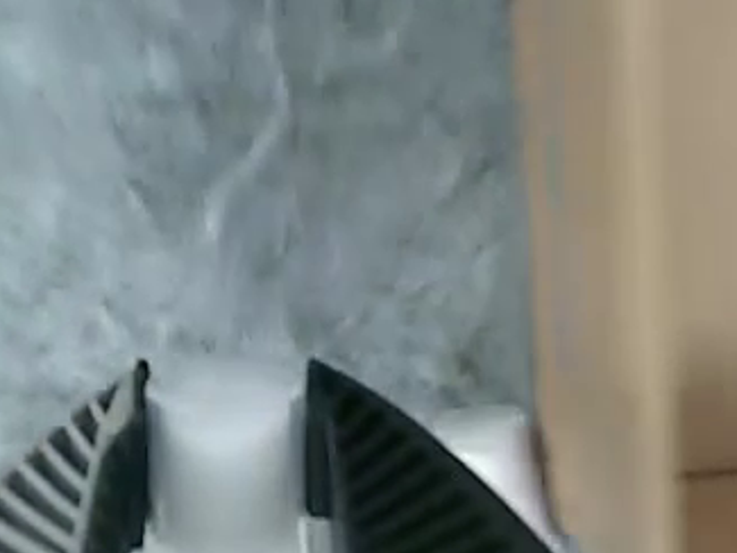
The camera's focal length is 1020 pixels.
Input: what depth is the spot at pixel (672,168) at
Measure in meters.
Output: About 0.208 m
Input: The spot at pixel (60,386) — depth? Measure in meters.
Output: About 0.190 m
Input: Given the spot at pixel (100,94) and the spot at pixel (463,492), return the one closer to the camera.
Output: The spot at pixel (463,492)
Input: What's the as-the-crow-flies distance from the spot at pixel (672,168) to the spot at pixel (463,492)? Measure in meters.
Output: About 0.117 m
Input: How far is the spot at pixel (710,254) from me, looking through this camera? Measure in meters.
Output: About 0.209 m
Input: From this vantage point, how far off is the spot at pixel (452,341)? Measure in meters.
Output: About 0.194 m
